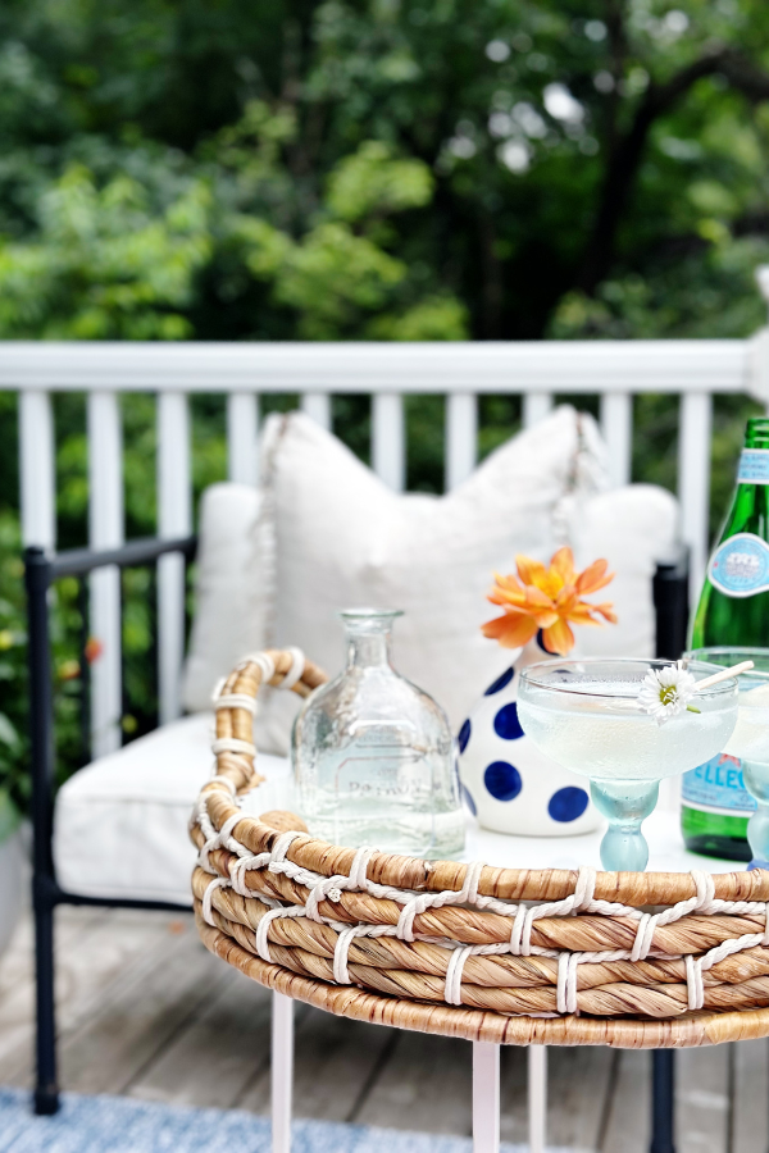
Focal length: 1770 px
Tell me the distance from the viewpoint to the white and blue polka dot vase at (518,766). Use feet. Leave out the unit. 4.4
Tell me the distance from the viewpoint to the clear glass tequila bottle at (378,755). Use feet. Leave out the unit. 4.3
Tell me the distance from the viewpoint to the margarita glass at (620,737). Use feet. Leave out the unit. 3.7
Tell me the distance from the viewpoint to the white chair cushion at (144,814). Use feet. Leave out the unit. 6.3
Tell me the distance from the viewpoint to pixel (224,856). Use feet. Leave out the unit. 4.0
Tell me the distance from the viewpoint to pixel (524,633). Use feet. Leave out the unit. 4.3
